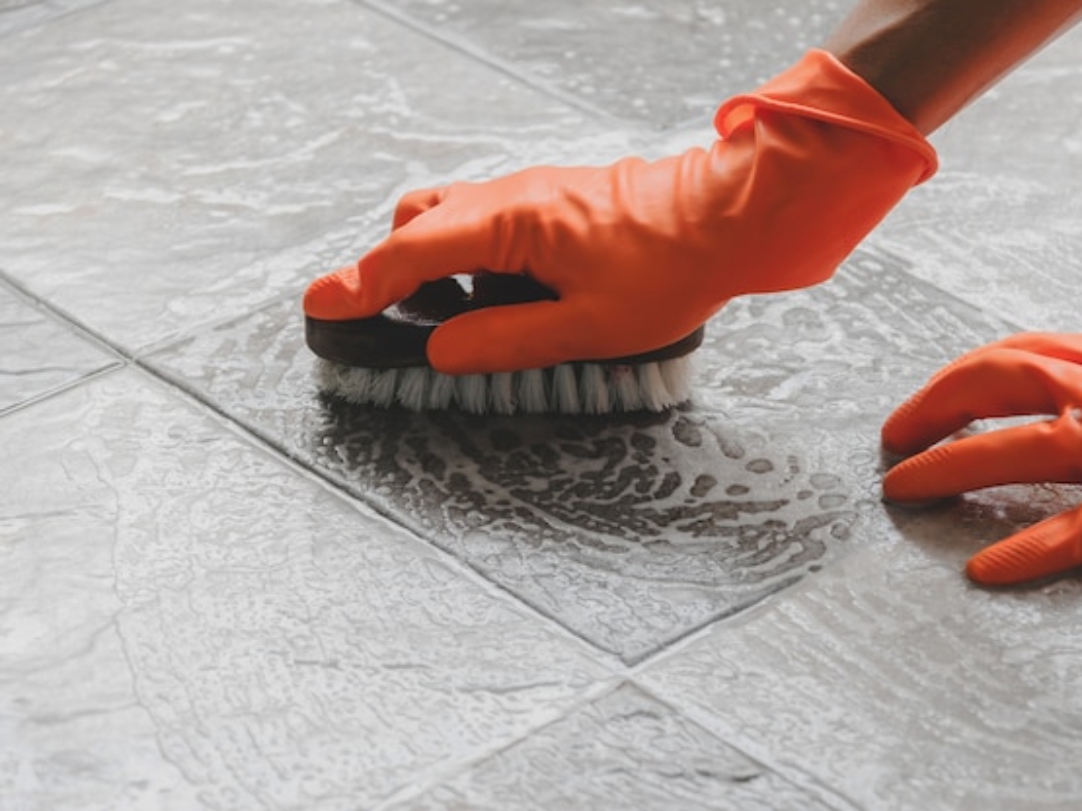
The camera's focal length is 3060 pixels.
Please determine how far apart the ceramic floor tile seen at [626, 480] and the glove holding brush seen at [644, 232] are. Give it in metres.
Approximately 0.10 metres.

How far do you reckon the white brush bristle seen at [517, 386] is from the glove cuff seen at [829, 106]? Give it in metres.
Approximately 0.17 metres.

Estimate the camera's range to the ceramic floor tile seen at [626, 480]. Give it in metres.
Approximately 1.20 metres.

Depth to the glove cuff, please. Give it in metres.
Approximately 1.20 metres.

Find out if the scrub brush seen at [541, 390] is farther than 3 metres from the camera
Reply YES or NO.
NO.

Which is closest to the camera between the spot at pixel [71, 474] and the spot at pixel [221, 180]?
The spot at pixel [71, 474].

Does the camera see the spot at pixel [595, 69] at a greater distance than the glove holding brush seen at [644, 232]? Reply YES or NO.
YES.

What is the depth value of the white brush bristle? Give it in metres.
Approximately 1.23 metres.

